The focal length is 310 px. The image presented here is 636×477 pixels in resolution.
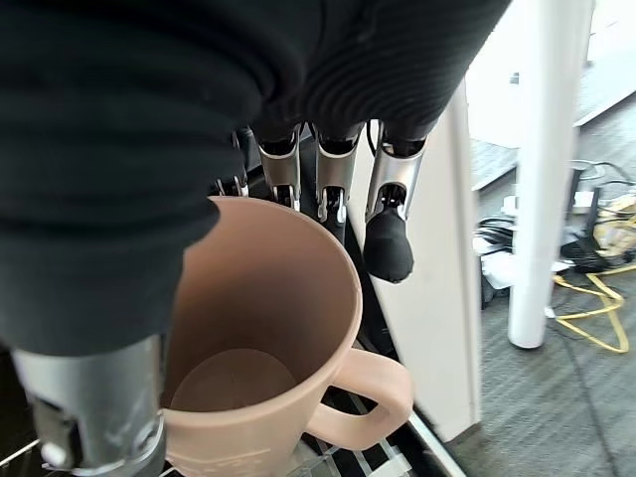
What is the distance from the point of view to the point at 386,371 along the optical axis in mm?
114

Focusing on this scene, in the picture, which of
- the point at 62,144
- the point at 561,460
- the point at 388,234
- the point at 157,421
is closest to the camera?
the point at 62,144

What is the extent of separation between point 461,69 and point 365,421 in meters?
0.118

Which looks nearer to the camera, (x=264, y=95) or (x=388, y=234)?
(x=264, y=95)

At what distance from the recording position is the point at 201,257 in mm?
131

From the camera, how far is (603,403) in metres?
0.814

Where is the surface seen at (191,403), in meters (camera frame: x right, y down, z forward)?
(-0.052, 0.071, 0.148)

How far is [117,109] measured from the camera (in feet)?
0.143

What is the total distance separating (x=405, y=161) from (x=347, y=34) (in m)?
0.067

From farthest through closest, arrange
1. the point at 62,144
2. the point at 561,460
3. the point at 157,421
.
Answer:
the point at 561,460, the point at 157,421, the point at 62,144

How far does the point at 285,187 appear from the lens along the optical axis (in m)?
0.152

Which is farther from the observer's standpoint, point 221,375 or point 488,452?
point 488,452

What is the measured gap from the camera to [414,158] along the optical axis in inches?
4.50

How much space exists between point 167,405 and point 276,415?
87 millimetres

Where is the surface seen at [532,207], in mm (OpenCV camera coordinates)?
(552, -113, 750)

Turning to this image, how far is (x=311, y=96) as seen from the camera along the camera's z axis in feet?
0.236

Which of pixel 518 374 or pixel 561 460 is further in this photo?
pixel 518 374

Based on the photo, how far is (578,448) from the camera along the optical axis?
30.01 inches

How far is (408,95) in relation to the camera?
0.238 feet

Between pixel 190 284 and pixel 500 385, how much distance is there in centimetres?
111.8

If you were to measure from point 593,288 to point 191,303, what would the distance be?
4.579 ft

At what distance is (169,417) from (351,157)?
0.114 meters

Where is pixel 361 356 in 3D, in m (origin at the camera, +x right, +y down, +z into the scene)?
(0.022, 0.038, 0.115)
